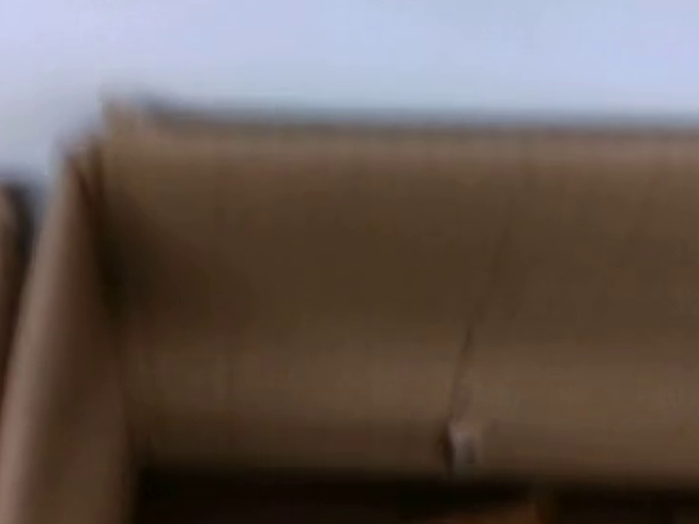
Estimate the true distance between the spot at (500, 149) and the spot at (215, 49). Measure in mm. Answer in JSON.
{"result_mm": 63}
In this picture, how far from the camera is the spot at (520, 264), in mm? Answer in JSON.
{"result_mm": 275}
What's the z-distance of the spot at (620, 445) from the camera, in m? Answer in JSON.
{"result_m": 0.350}
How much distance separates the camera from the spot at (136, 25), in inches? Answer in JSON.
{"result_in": 9.1}
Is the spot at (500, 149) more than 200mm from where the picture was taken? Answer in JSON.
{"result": true}
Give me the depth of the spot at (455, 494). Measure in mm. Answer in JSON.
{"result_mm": 366}
